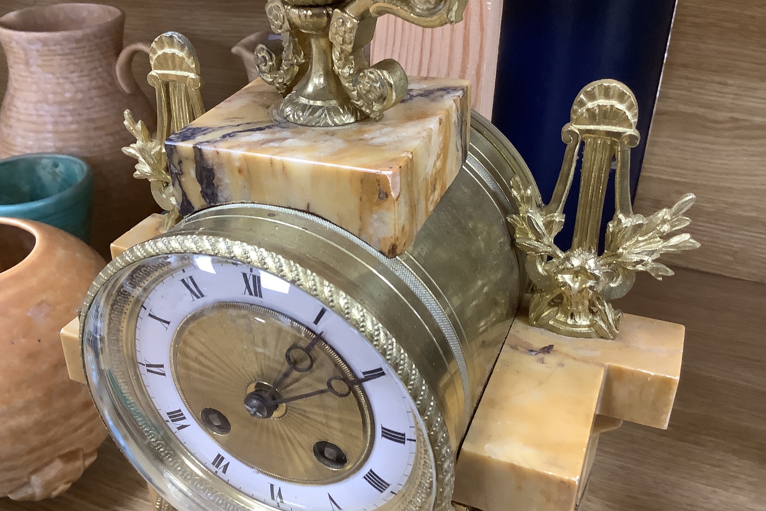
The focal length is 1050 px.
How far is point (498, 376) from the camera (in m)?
0.32
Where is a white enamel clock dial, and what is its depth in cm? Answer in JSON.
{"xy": [263, 404], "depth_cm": 29.9}
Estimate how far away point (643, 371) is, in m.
0.32
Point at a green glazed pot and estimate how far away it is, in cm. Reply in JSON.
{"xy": [31, 191], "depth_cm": 55.1}
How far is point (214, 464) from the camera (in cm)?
33.0
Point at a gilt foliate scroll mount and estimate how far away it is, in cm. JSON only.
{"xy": [626, 231], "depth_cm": 32.1}
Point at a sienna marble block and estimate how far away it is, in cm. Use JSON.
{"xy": [328, 159], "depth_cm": 28.3}
